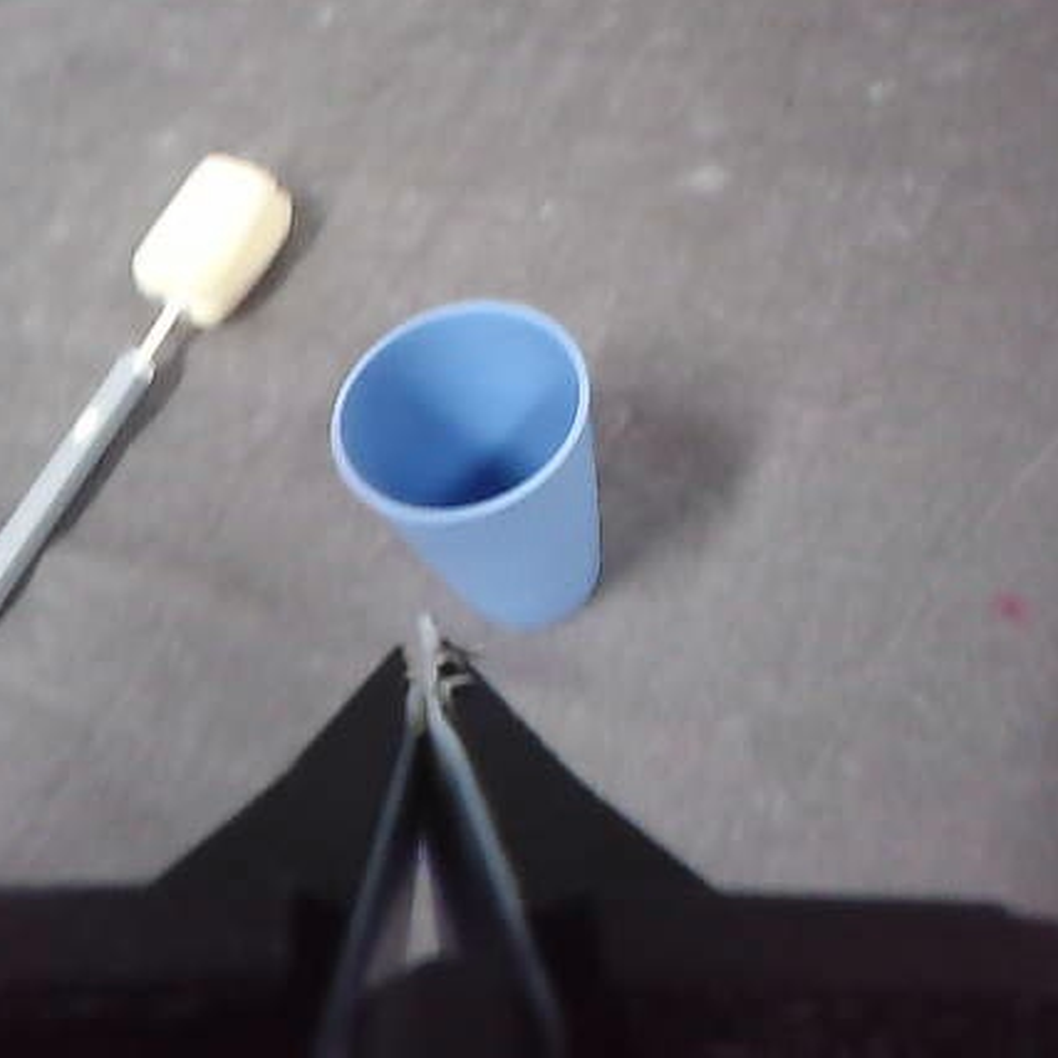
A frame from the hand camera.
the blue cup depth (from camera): 408 millimeters.
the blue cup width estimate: 77 millimeters.
